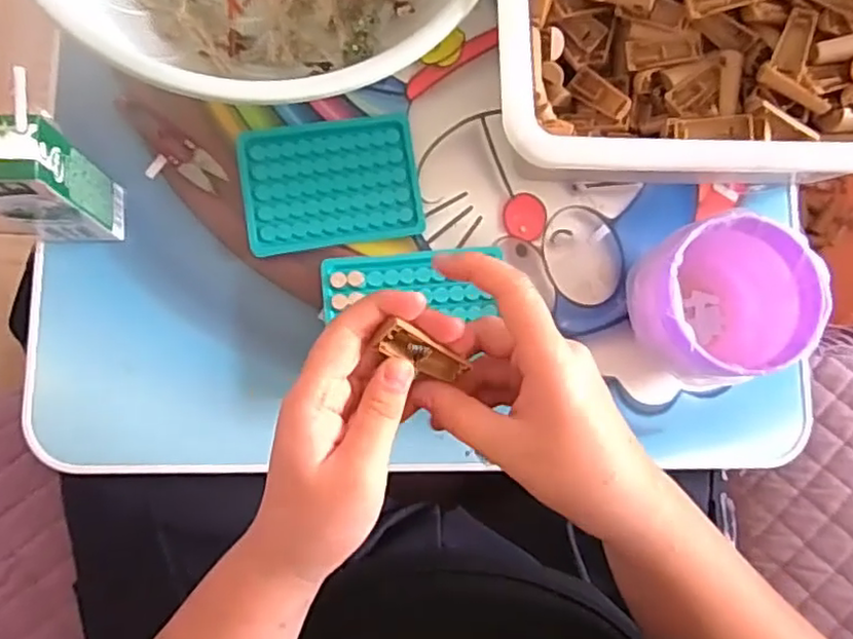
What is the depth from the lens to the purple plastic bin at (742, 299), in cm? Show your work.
Edges: (626, 299), (831, 299)
Actual size across the view ~ 14.9 cm
Size in the image = 831 - 626 = 205 px
Focal length ~ 660 px
Distance = focal length * actual size / size in the image = 660 * 14.9 / 205 = 48.0 cm
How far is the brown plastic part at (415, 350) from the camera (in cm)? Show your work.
Edges: (379, 329), (458, 376)
Actual size across the view ~ 4.4 cm
Size in the image = sqrt((458 - 379)**2 + (376 - 329)**2) = 92 px
Distance = focal length * actual size / size in the image = 660 * 4.4 / 92 = 31.6 cm
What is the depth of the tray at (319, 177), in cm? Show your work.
Edges: (242, 198), (417, 175)
Actual size across the view ~ 13.6 cm
Size in the image = sqrt((417 - 242)**2 + (198 - 175)**2) = 177 px
Distance = focal length * actual size / size in the image = 660 * 13.6 / 177 = 50.7 cm
